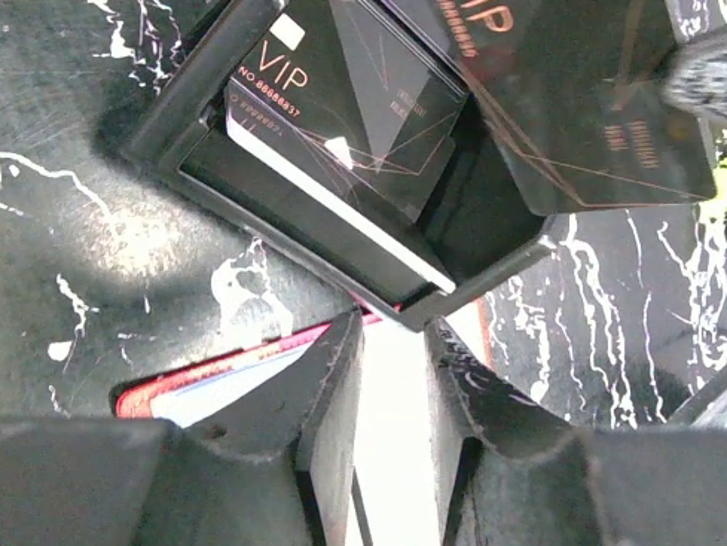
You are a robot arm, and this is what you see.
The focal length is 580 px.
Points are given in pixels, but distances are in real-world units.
distance pixel (555, 341) to pixel (411, 21): 17.9 cm
pixel (553, 287)/pixel (391, 207) closer to camera: Pixel (391, 207)
direct distance pixel (73, 81)–pixel (391, 207): 11.4 cm
